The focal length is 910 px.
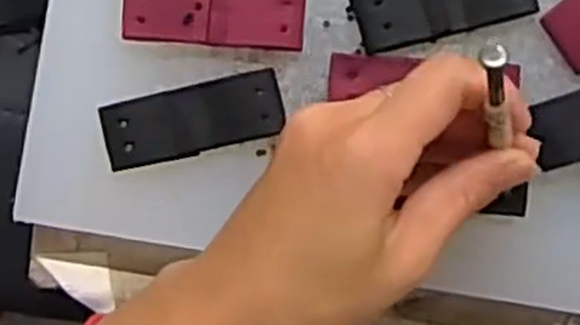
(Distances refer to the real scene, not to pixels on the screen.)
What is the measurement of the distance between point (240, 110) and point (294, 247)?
7.4 centimetres

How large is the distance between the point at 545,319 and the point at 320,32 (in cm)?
14.2

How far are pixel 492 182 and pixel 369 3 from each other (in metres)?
0.083

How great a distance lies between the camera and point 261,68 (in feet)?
1.128

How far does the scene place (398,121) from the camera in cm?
27.6

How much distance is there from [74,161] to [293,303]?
0.353ft

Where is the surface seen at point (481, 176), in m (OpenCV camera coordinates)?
(0.061, 0.004, 0.304)

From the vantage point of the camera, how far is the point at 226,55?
34.6cm

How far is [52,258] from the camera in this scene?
0.361 meters

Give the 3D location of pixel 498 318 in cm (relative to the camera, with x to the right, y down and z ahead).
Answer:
(8.0, 6.0, 36.6)

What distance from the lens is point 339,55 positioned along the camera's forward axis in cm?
34.3

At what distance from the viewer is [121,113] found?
339 millimetres

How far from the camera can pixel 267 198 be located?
0.966ft

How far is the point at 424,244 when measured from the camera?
0.296 meters

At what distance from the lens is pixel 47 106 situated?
33.9cm

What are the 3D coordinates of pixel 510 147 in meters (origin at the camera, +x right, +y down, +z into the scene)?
(0.072, -0.005, 0.307)

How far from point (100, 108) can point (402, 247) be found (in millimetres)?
125
